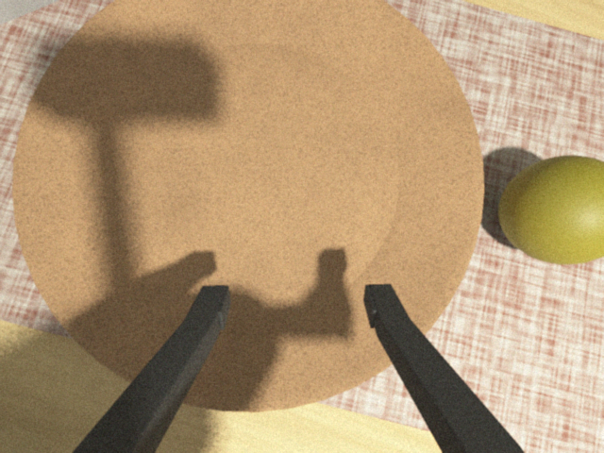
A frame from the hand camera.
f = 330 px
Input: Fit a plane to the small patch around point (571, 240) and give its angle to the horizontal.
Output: 51 deg
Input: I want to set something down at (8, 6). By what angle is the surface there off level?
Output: 90 deg
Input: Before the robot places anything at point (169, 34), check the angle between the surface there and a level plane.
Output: 21 deg
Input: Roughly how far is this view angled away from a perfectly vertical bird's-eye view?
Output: 9 deg
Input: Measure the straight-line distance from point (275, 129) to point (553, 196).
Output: 147 millimeters
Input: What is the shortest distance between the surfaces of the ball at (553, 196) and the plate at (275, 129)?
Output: 10 millimeters
